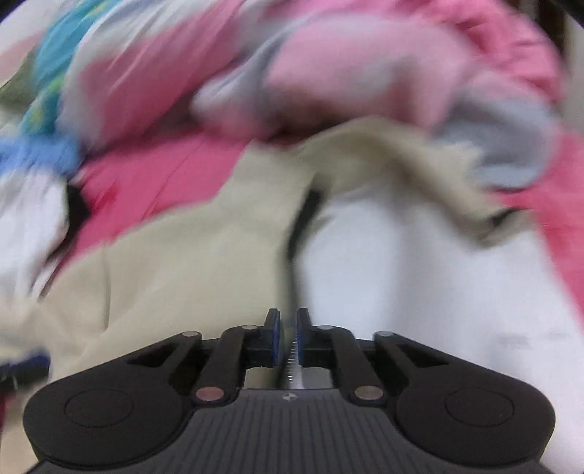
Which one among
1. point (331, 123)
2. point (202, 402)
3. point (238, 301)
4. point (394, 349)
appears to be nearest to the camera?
point (202, 402)

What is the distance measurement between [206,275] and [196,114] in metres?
0.275

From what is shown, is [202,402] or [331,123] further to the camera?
[331,123]

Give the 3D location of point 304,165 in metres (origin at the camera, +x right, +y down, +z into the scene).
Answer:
(0.011, -0.069, 0.216)

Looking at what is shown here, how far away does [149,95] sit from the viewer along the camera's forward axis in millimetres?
315

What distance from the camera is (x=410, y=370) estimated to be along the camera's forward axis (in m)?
0.064

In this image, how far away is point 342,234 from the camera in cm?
21.3

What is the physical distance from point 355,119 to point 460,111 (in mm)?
121

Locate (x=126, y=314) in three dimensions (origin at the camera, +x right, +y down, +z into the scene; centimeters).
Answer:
(-12.5, 4.9, 17.8)

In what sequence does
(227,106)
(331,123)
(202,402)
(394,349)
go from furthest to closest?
(227,106), (331,123), (394,349), (202,402)

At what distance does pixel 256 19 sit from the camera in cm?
26.5

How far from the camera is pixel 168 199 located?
0.941 ft

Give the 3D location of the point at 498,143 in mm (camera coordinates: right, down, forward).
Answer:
(227, -117, 217)

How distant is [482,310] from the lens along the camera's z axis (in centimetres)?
15.2

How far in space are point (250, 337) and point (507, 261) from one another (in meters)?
0.210

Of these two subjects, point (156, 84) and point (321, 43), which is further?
point (156, 84)

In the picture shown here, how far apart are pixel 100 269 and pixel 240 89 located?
0.231m

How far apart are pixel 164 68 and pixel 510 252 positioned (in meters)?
0.449

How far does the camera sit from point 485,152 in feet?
0.731

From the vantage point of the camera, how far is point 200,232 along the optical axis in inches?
8.66

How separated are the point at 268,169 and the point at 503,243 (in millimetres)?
214

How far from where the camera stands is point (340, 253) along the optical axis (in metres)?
0.203

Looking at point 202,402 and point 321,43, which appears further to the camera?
point 321,43
